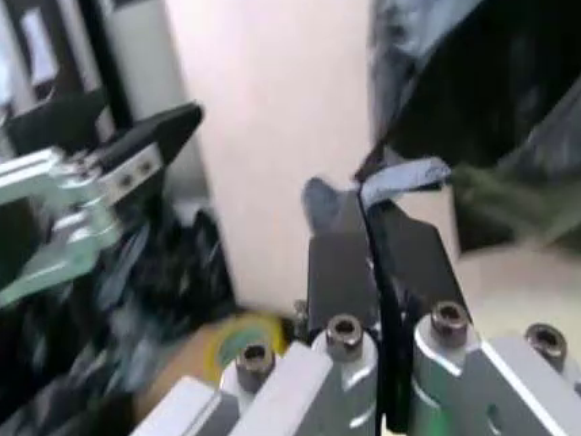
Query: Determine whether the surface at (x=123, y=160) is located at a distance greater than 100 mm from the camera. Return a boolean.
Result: True
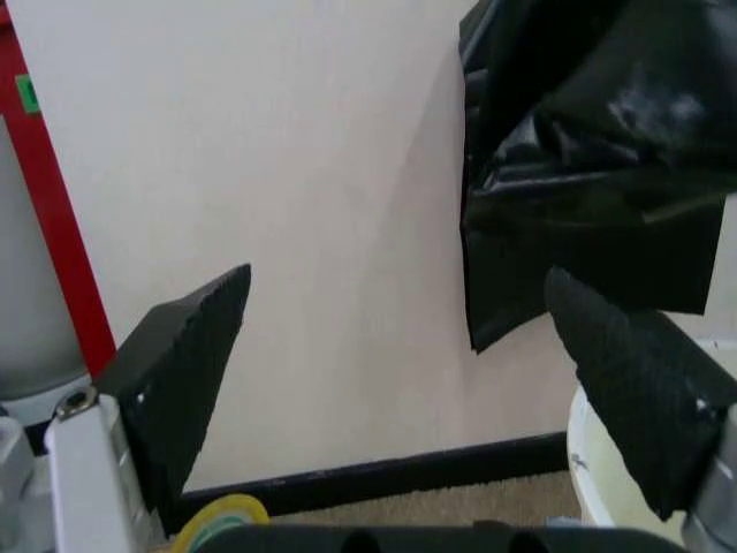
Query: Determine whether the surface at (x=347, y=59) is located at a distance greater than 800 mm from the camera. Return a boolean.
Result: False
